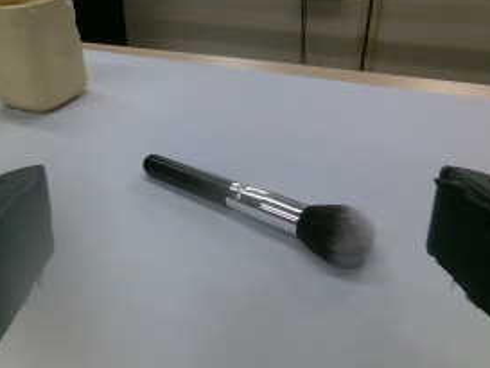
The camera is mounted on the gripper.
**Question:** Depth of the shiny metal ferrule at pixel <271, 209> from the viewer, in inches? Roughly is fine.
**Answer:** around 9 inches

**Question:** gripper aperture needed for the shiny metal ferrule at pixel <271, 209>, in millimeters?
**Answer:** around 17 millimeters

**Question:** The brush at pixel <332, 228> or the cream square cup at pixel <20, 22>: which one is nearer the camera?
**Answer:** the brush

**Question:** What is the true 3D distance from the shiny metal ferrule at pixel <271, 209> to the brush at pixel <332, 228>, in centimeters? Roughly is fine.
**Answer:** around 4 centimeters

